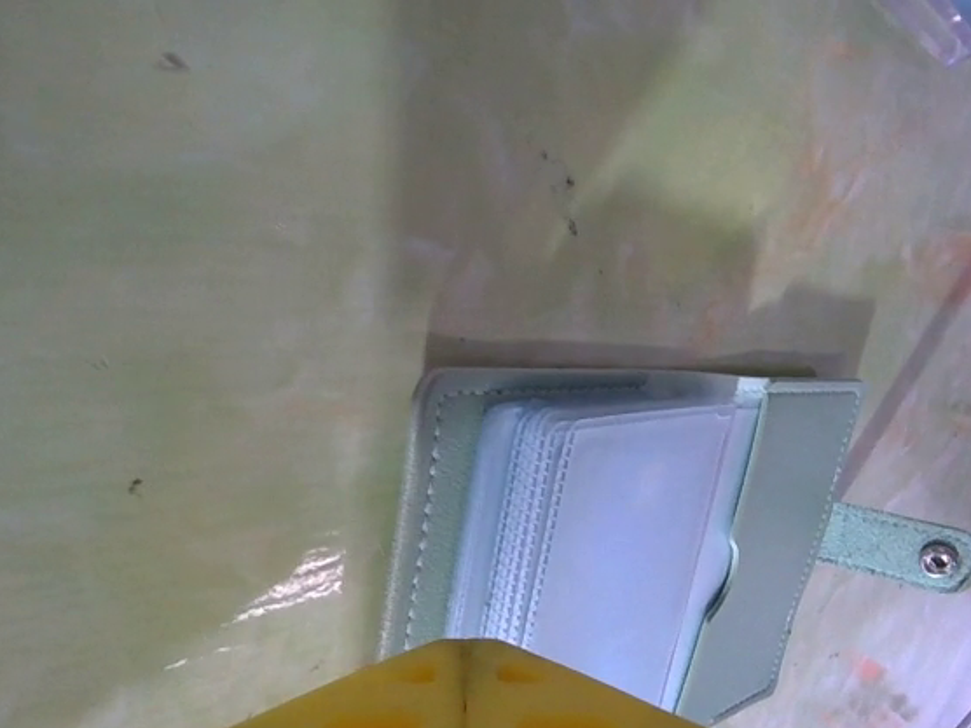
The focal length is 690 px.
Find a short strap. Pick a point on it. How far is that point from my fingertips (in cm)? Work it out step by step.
Where the fingertips would meet: pixel (465, 633), depth ≈ 9.5 cm
Short strap: pixel (868, 543), depth ≈ 21.9 cm
Forward = object depth - fingertip depth = 21.9 - 9.5 = 12.4 cm
Right of the fingertips ≈ 13.2 cm
Down from the fingertips ≈ 1.1 cm
Total distance = √(forward² + right² + down²) = √(12.4² + 13.2² + 1.1²) = 18.1 cm
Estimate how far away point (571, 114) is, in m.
0.11
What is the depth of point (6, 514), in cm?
7.4
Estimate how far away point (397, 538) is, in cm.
11.2
